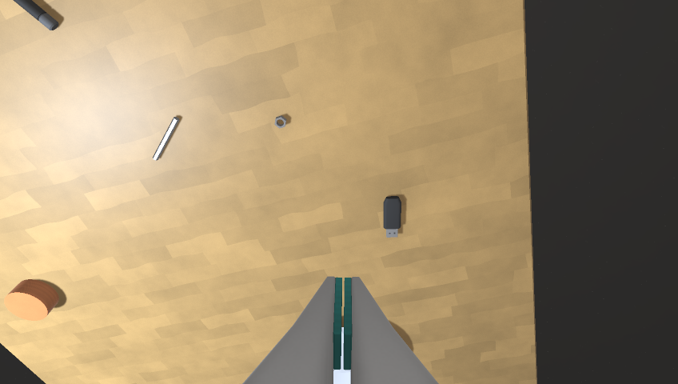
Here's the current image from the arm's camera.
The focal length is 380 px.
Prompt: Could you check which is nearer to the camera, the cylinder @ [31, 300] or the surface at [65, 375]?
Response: cylinder @ [31, 300]

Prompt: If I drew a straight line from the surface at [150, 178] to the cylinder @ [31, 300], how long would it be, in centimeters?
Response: 22.8

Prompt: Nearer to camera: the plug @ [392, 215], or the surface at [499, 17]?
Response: surface at [499, 17]

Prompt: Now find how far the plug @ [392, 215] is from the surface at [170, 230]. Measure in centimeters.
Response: 24.1

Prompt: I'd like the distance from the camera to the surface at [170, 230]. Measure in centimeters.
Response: 41.5

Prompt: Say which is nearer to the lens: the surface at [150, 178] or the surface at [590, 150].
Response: surface at [150, 178]

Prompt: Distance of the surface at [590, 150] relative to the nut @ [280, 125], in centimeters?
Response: 138.9

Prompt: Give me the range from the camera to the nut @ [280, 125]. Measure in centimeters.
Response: 34.9

